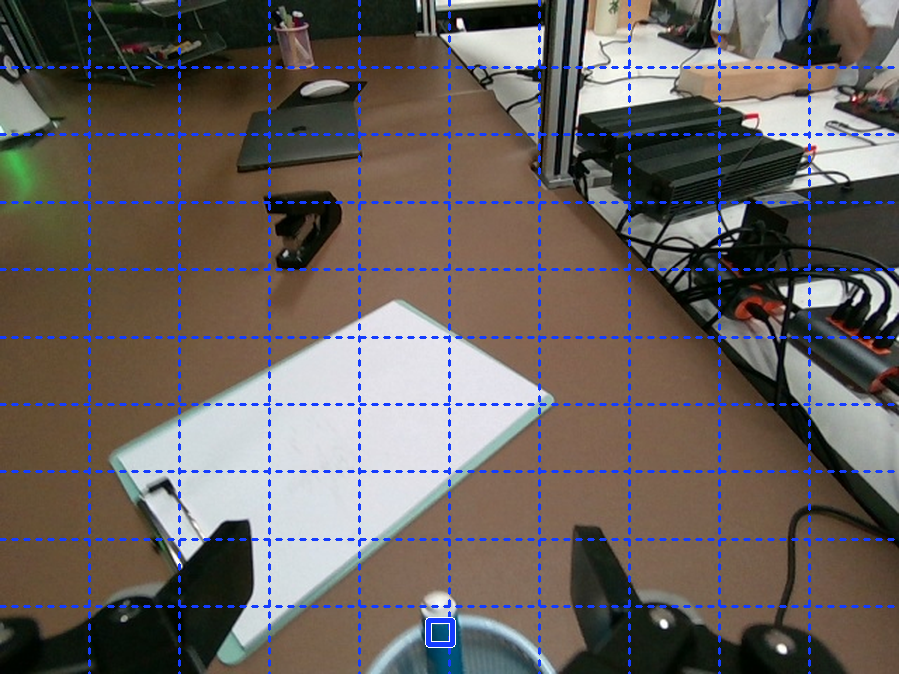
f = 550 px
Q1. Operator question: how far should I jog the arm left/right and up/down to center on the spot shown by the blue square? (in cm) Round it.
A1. 1 cm right, then 7 cm down.

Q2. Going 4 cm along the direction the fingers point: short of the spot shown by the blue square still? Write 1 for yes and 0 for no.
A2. 1

